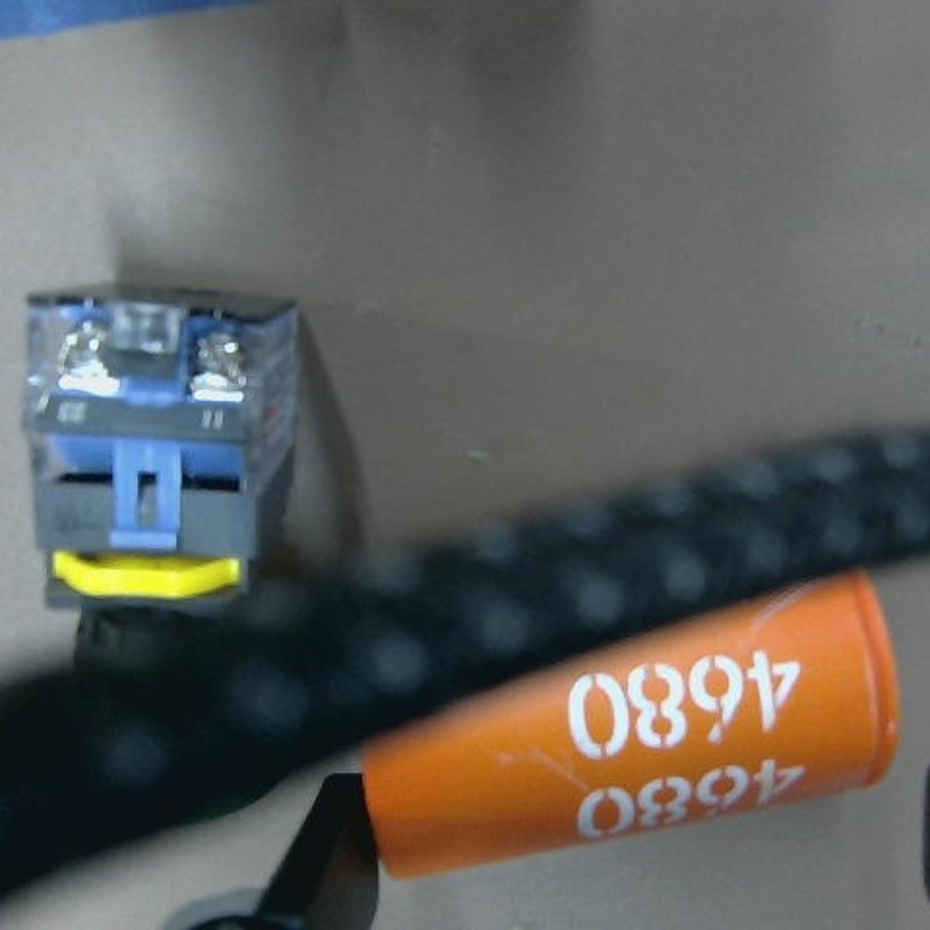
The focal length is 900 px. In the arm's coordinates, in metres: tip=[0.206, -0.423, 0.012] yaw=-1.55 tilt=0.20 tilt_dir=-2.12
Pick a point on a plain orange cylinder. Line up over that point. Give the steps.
Plain orange cylinder: pixel (750, 706)
Going straight down, the gripper lands at: (617, 730)
Gap right in the picture ≈ 0.012 m
Gap up in the picture ≈ 0.026 m
Picture right, in the arm's axes = (cos(yaw), sin(yaw)) = (cos(-1.55), sin(-1.55)) = (0.021, -1.000)
Picture up, in the arm's axes = (-sin(yaw), cos(yaw)) = (1.000, 0.021)
Move = gap right × picture right + gap up × picture up = 0.012 × (0.021, -1.000) + 0.026 × (1.000, 0.021) = (0.026, -0.011) m
New position = tip + move = (0.206, -0.423) + (0.026, -0.011) = (0.232, -0.434) m
Length of the move = √(0.026² + (-0.011)²) = 0.028 m
Lined up before the move (within 0.02 m)? 0.028 ≥ 0.02, so no
